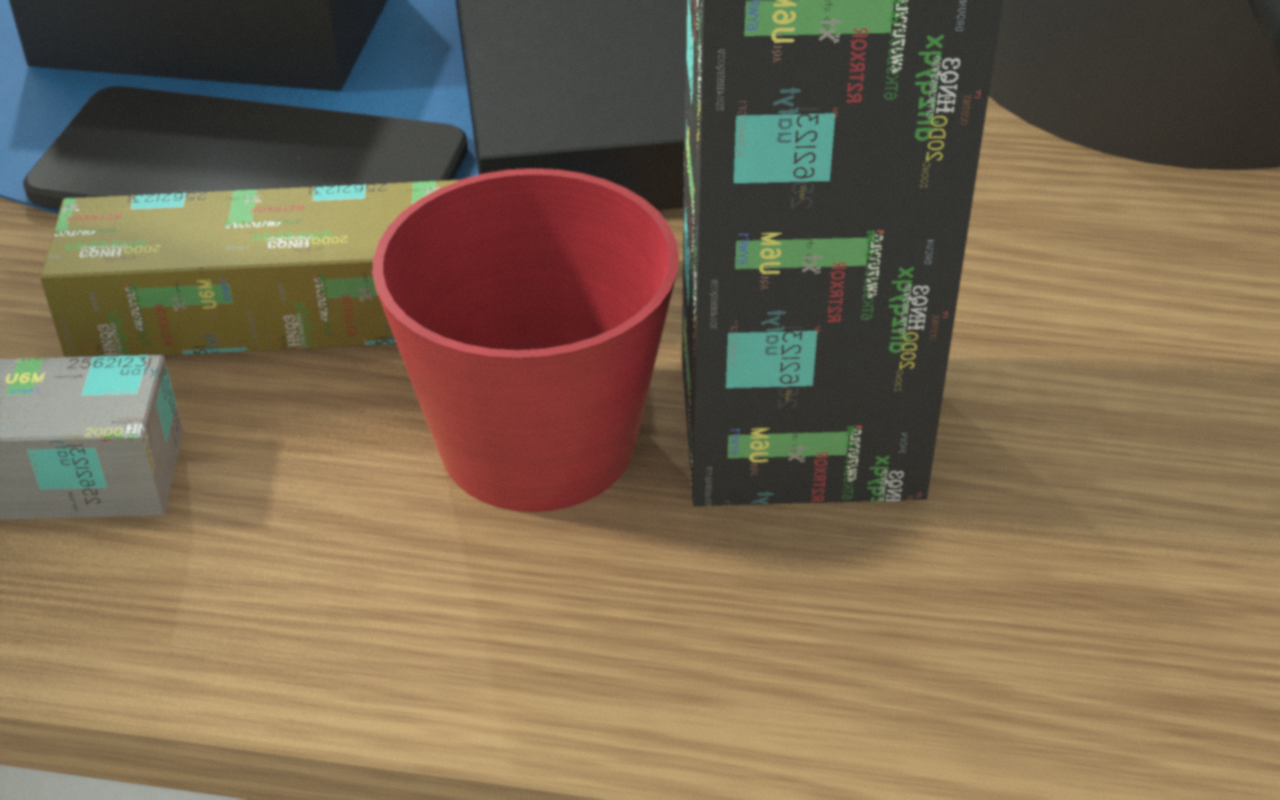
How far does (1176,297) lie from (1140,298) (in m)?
0.013

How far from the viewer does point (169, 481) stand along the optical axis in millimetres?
548

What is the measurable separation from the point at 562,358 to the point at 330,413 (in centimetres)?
12.4

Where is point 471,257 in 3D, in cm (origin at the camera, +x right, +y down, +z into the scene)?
(-5.4, -4.6, 55.4)

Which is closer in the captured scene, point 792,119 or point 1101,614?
point 792,119

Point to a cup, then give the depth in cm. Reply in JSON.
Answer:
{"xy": [529, 294], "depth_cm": 56.7}

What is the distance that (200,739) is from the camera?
0.480 meters

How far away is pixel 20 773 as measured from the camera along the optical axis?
4.662ft

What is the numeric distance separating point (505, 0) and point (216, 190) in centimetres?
14.7

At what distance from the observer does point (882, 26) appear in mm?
428

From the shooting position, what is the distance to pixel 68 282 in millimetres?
571

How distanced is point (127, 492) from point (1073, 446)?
0.301m

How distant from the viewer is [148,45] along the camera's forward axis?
0.717 m

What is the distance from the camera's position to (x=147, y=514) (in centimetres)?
54.0

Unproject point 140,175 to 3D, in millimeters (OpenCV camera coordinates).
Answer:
(-191, -86, 661)

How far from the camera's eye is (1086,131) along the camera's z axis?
683 millimetres

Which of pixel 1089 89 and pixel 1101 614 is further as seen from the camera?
pixel 1089 89

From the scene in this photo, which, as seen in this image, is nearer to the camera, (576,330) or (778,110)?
(778,110)
